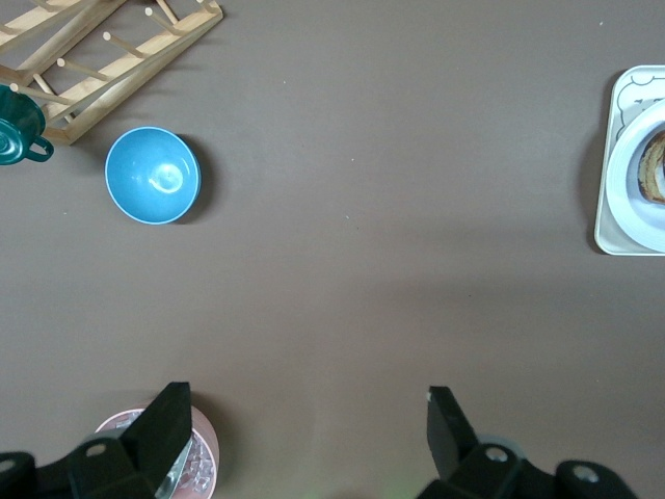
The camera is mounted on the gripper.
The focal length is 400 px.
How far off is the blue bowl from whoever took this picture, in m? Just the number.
0.598
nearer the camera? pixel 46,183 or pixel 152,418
pixel 152,418
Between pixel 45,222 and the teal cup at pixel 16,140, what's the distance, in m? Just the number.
0.204
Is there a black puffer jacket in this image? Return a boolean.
false
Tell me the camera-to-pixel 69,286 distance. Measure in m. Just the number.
0.649
